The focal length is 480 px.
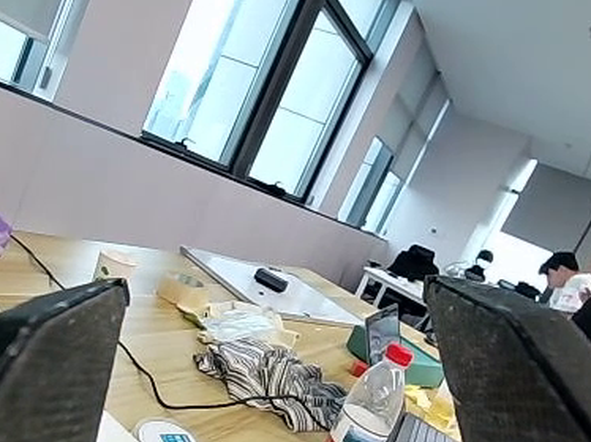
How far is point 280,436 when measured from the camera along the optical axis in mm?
706

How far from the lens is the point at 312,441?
0.733 meters

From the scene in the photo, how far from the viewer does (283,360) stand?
33.05 inches

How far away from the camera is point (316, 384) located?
3.039 feet

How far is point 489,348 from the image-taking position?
7.5cm

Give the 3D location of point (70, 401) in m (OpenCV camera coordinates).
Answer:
(-0.036, 0.029, 0.073)

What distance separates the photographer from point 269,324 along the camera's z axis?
3.570 ft

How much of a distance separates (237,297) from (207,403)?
2.333 feet

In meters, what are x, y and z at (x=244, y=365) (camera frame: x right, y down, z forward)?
(-0.089, 0.250, 0.807)

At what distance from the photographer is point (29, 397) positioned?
6.2cm

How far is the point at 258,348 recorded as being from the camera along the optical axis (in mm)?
889

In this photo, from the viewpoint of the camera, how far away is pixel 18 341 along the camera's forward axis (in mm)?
62

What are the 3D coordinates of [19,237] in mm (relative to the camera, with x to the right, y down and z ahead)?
(-611, 36, 1036)
